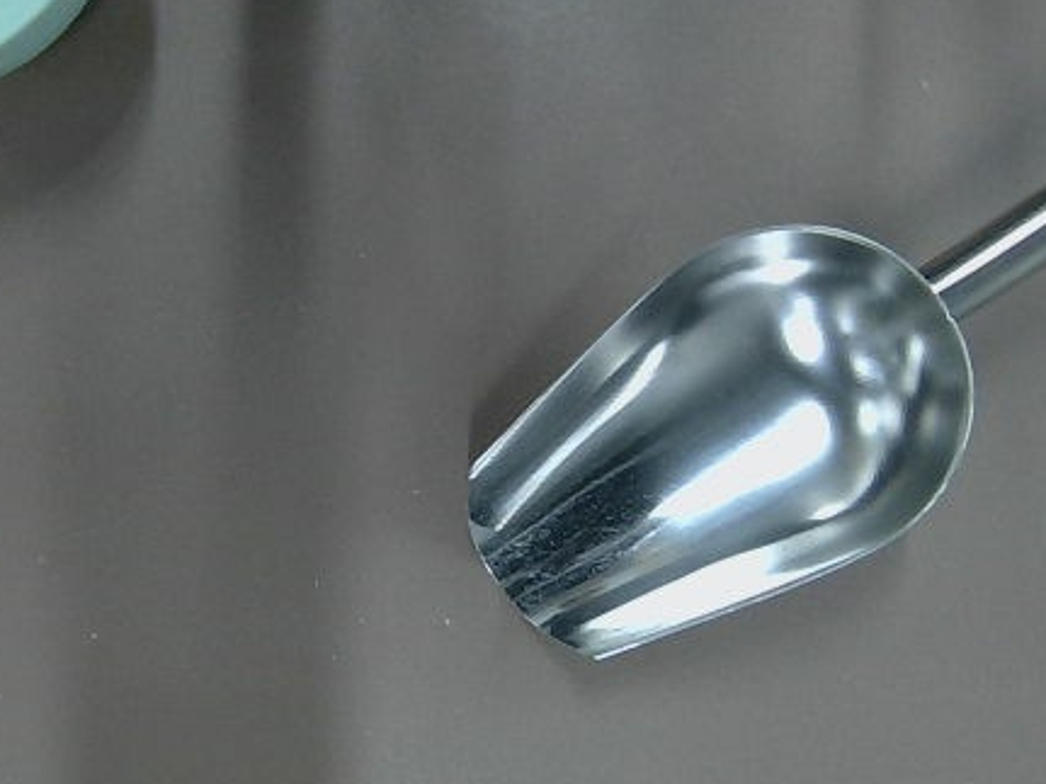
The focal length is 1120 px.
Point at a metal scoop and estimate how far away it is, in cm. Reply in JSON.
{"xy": [765, 423], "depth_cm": 33.2}
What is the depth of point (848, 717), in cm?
35.4
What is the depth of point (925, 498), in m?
0.315
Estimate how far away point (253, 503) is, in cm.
36.4
